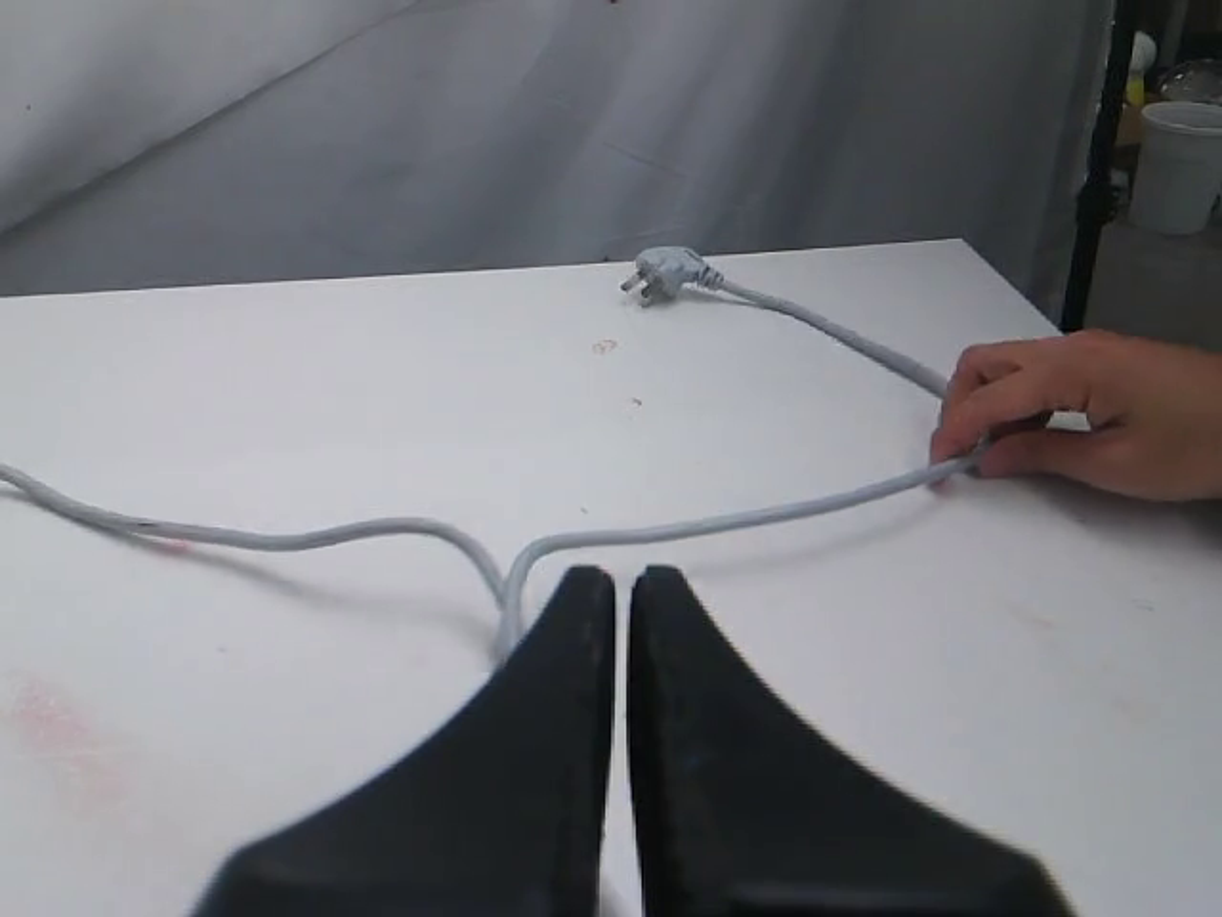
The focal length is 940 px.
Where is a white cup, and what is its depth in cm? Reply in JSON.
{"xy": [1177, 165], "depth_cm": 233.0}
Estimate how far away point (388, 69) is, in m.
0.899
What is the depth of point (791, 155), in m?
0.989
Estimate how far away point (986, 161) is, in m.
0.943
